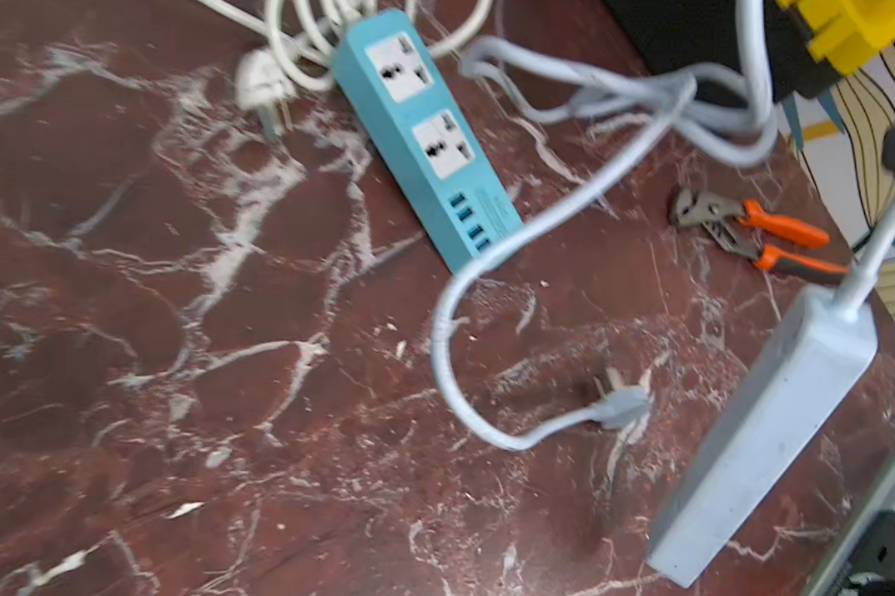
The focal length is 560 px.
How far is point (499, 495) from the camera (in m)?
0.356
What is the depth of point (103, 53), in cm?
32.7
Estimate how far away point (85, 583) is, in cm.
26.0
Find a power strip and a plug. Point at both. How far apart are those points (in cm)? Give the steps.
Power strip: pixel (389, 79), depth ≈ 34.0 cm
Plug: pixel (267, 89), depth ≈ 32.9 cm
Offset across the image ≈ 7.1 cm
Depth offset = 34.0 - 32.9 = 1.1 cm
Distance = √(offset across the image² + depth offset²) = √(7.1² + 1.1²) = 7.2 cm
